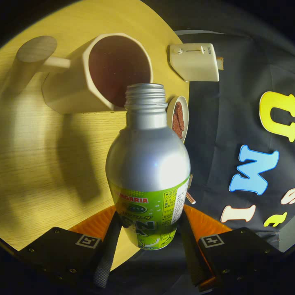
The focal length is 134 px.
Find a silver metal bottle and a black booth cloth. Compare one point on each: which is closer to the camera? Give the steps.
Silver metal bottle: at (148, 163), depth ~ 7.6 cm
Black booth cloth: at (231, 135), depth ~ 65.9 cm
Compare the depths: 7.6 < 65.9
Closer: silver metal bottle
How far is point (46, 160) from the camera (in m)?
0.161
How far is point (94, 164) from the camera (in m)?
0.244
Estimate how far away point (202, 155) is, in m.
0.751
